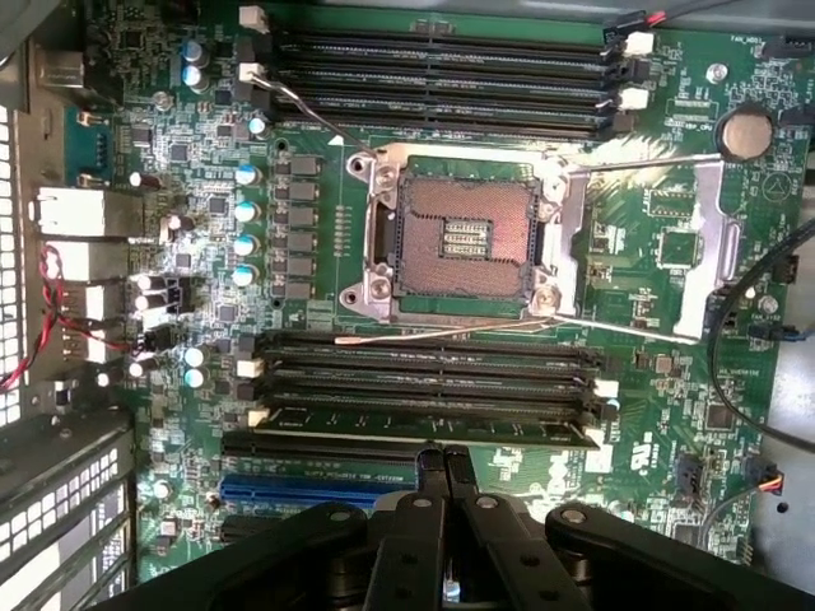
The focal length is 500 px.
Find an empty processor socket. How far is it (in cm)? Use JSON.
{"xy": [465, 239], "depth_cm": 21.2}
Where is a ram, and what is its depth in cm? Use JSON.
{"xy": [425, 413], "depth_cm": 21.9}
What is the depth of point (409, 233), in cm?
21.1
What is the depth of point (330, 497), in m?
0.220
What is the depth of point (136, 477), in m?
0.228
